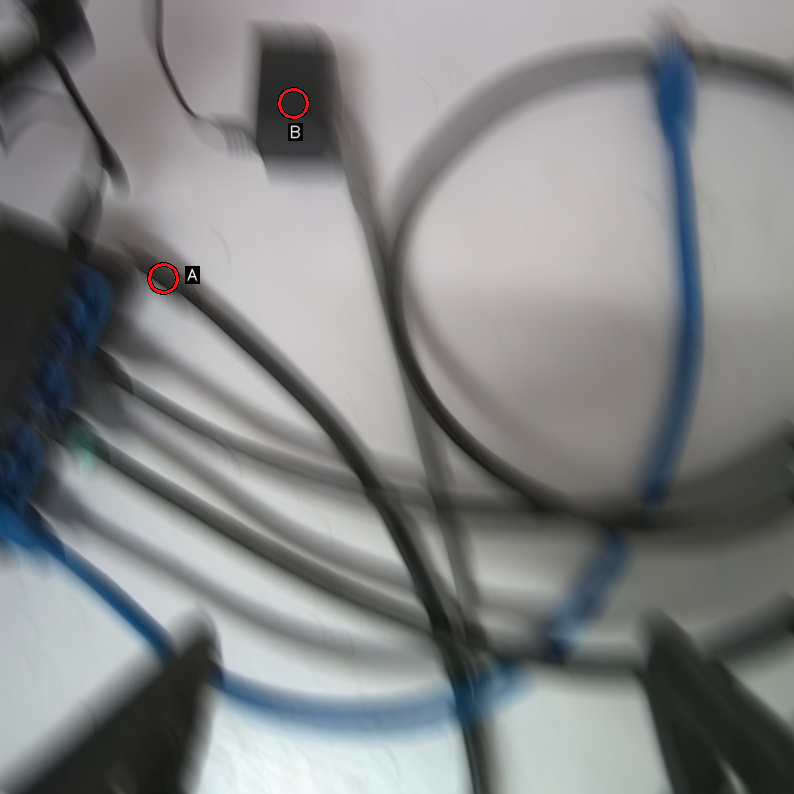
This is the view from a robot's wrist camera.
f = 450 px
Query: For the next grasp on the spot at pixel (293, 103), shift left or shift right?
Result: left
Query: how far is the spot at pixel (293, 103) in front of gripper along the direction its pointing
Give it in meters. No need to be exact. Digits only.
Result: 0.17
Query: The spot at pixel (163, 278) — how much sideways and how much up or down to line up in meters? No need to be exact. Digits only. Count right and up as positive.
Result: -0.13, +0.04
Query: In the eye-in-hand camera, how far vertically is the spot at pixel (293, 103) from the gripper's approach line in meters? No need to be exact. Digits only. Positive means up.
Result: +0.11
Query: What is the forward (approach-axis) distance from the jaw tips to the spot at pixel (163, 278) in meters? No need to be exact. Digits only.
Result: 0.16
